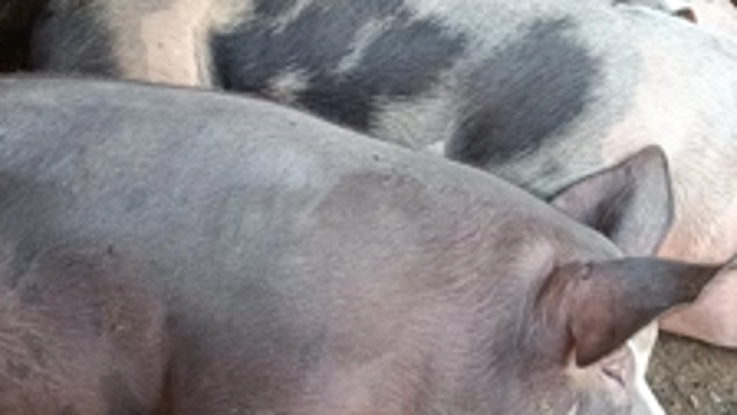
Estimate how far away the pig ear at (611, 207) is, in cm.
100.5
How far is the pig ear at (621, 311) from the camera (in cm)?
91.1
